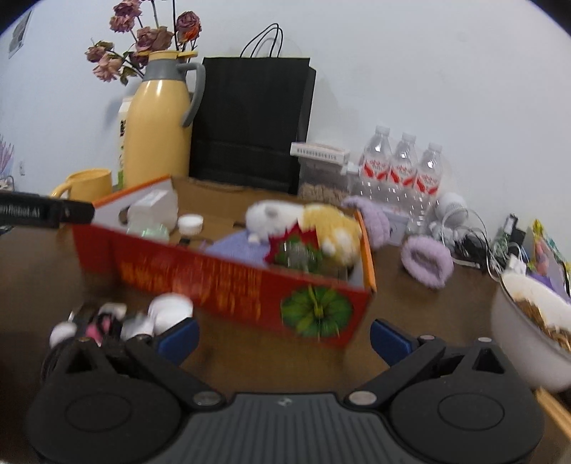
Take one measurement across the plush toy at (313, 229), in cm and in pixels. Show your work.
Real span: about 13.2 cm
Opposite edges: (246, 213), (359, 241)
Span in the image = sqrt((359 - 246)^2 + (241 - 213)^2) = 116 px
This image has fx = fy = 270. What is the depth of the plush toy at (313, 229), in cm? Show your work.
Depth = focal length * real span / span in the image = 270 * 13.2 / 116 = 30.7 cm
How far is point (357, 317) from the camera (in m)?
0.210
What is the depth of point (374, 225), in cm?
41.2
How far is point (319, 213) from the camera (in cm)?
29.9
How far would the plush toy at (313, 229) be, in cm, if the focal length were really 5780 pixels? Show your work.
Depth = focal length * real span / span in the image = 5780 * 13.2 / 116 = 657.7 cm
